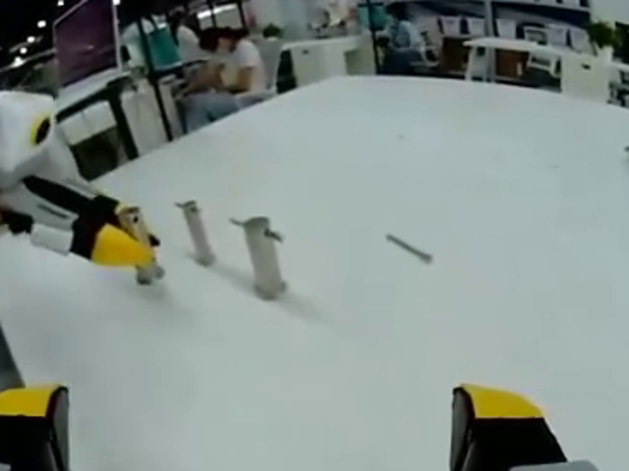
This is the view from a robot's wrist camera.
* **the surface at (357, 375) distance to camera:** 21.2cm
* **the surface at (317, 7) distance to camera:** 473.5cm
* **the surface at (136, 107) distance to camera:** 188.0cm
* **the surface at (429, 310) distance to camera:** 25.0cm
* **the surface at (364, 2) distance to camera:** 365.3cm
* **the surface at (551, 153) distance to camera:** 46.3cm
